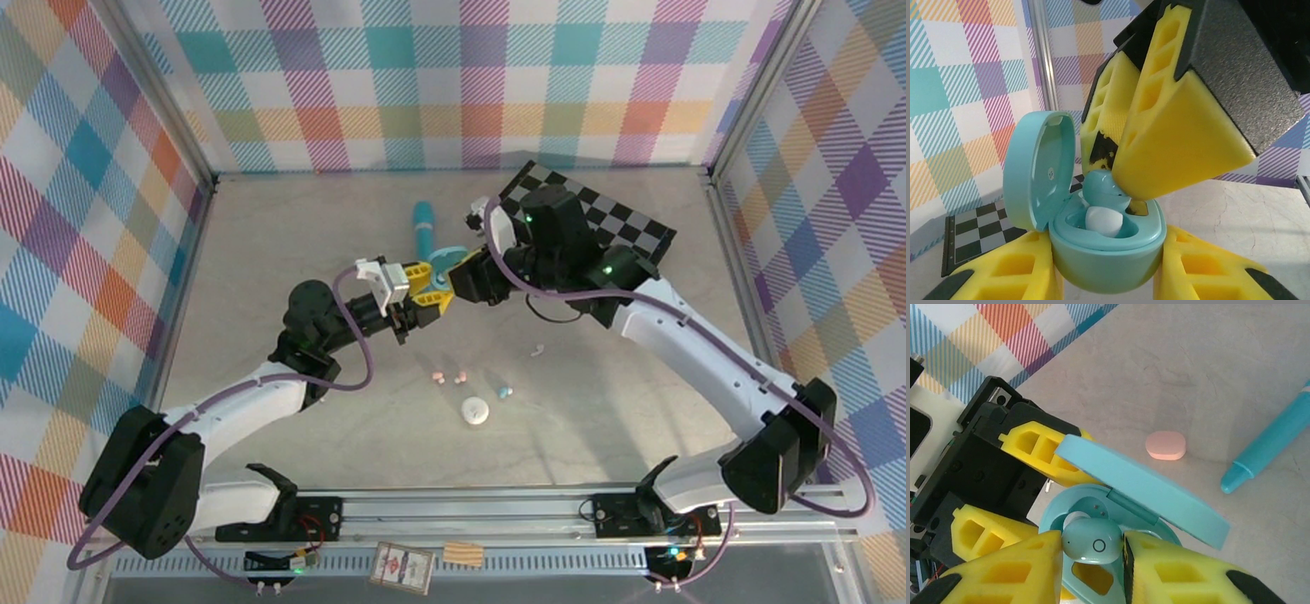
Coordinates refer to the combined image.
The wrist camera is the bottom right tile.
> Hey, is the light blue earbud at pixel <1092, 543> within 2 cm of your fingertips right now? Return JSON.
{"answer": true}
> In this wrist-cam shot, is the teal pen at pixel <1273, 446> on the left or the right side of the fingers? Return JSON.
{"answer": "right"}
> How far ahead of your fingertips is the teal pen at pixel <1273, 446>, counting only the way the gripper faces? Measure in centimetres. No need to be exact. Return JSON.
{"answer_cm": 23}
